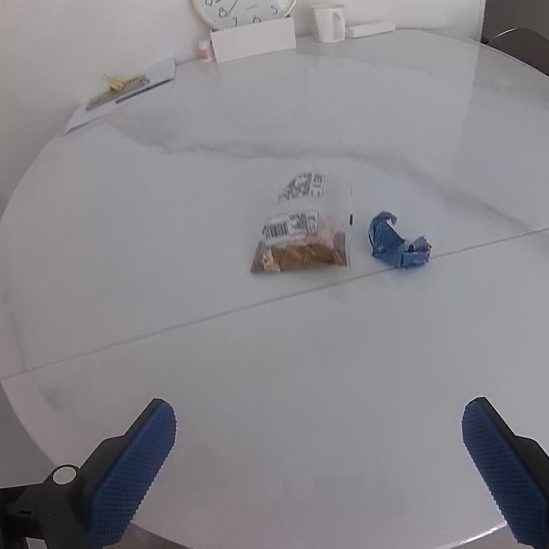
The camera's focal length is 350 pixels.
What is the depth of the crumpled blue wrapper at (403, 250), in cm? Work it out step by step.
Physical span ~ 6.6 cm
Edges: (369, 225), (424, 266)
Span in the image = sqrt((424 - 369)**2 + (266 - 225)**2) = 69 px
Depth = focal length * physical span / span in the image = 350 * 6.6 / 69 = 33.5 cm
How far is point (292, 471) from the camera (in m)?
0.245
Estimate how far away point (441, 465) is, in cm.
23.8
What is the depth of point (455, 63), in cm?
61.1
